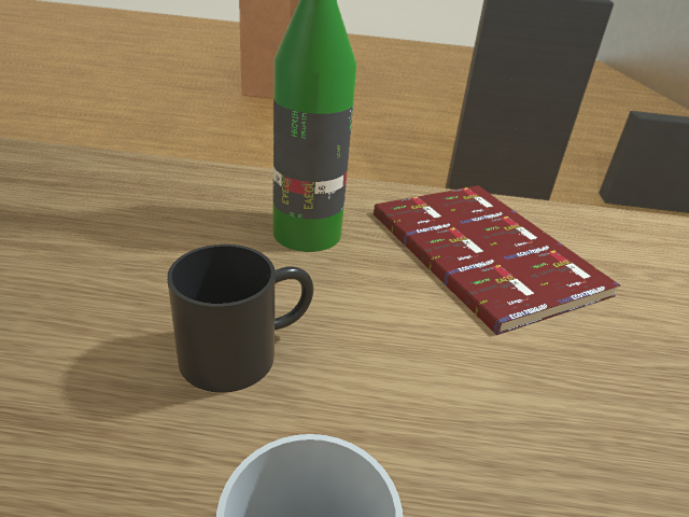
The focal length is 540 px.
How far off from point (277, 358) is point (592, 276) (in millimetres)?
332

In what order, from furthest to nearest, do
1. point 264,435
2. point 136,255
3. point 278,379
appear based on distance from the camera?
1. point 136,255
2. point 278,379
3. point 264,435

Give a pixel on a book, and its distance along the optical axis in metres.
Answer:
(494,257), 0.566 metres

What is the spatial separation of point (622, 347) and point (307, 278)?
0.958ft

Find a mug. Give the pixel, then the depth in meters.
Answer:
[228, 330], 0.375 meters

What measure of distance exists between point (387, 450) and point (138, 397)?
0.18 meters

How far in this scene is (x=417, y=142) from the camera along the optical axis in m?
2.60

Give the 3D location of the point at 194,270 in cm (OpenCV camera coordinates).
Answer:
(-11.6, 1.0, 42.0)

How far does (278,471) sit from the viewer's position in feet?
0.85

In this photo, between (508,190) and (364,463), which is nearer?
(364,463)

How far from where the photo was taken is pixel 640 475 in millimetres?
378

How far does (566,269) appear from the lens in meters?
0.56

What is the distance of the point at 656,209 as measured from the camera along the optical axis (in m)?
2.21

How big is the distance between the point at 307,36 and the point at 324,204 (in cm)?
15.8

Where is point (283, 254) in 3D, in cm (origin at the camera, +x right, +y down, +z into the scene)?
(-6.3, -0.4, 56.6)

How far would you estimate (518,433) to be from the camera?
1.309ft

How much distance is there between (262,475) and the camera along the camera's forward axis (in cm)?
25.4

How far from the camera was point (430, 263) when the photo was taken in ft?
1.84

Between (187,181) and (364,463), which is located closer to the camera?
(364,463)
